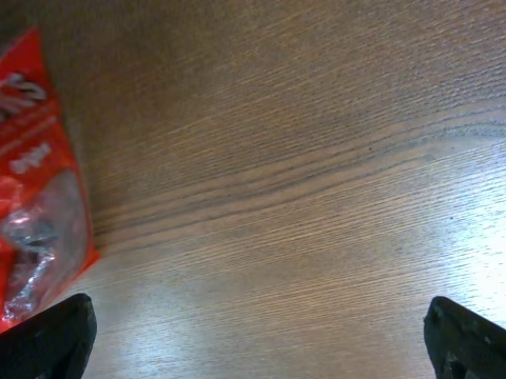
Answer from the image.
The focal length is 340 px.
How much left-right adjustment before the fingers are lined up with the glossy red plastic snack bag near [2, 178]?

left: 5.4 in

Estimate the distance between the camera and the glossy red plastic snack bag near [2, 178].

about 7.2 in

